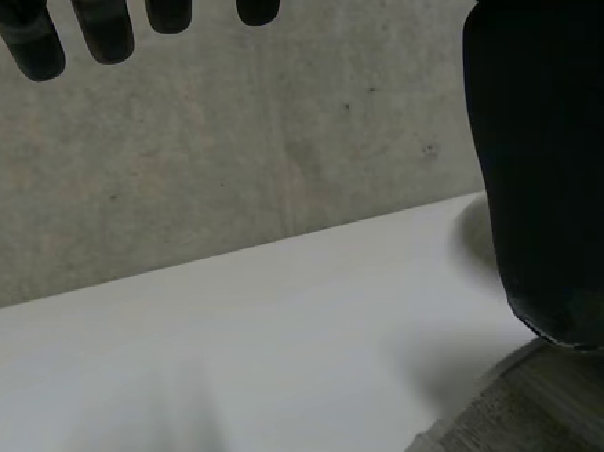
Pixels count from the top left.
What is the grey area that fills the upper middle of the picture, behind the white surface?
It looks like a plain grey concrete wall.
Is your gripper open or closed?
It appears to be open, with the dark fingers at the top left well apart from the dark part on the right.
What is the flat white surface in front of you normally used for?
It looks like a tabletop, which is normally used for putting things on.
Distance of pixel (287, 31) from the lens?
65.0 centimetres
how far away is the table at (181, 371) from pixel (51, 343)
16.6 centimetres
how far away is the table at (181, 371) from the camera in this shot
43.0 centimetres
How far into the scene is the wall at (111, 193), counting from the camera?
63.0 centimetres
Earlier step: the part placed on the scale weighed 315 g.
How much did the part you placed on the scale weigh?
It weighed 315 g.
